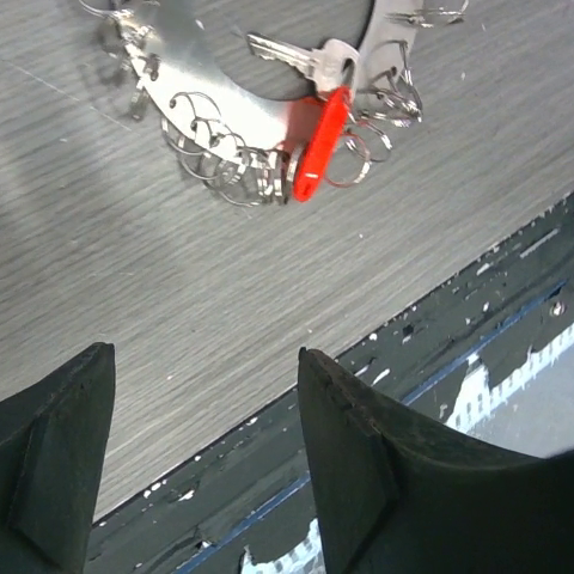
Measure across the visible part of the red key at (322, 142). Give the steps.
Actual size ≈ 5.0 cm
Opposite edges: (299, 201), (345, 87)
Apparent size = √((345 − 299)² + (201 − 87)²) = 123 px
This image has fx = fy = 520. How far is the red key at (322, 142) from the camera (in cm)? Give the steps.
Distance from the camera = focal length × actual size / apparent size = 520 × 5.0 / 123 = 21.1 cm
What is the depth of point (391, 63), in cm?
22.8
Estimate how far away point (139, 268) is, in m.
0.203
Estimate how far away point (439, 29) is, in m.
0.235
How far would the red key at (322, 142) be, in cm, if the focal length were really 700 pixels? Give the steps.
Distance from the camera = focal length × actual size / apparent size = 700 × 5.0 / 123 = 28.5 cm
